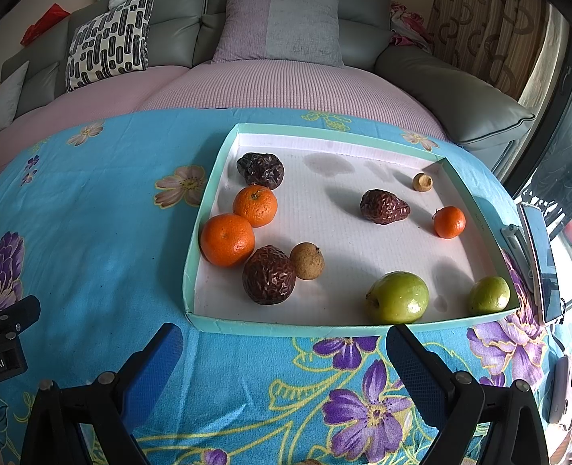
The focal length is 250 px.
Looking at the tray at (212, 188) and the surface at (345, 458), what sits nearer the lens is the surface at (345, 458).
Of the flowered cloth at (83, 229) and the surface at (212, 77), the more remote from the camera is the surface at (212, 77).
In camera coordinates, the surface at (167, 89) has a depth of 46 cm.
